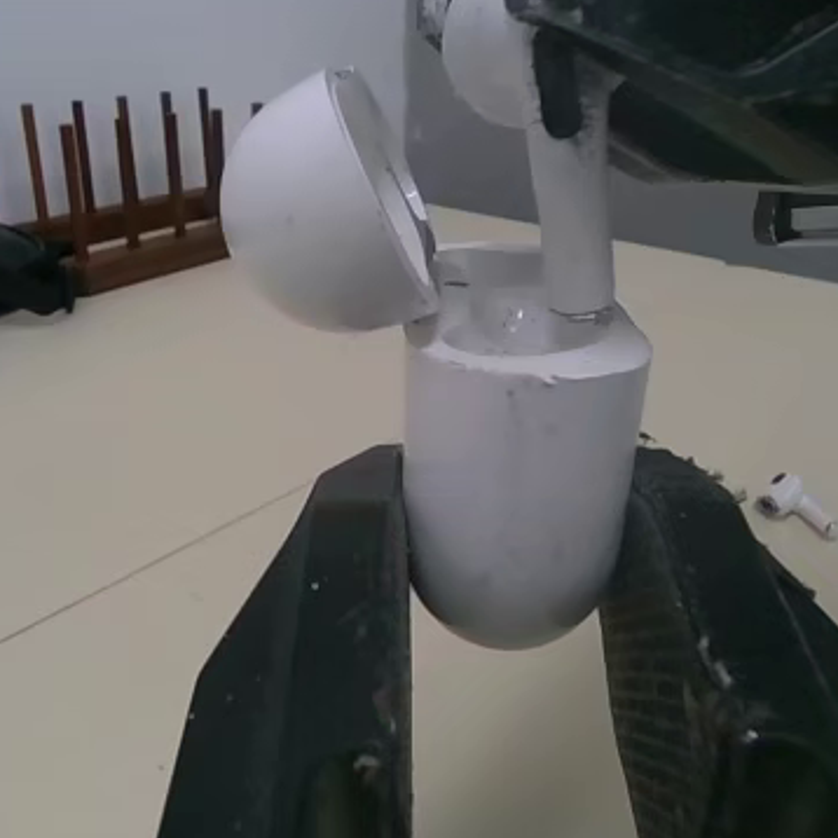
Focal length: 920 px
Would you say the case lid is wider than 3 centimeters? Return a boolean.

false

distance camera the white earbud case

Roughly 7.3 centimeters.

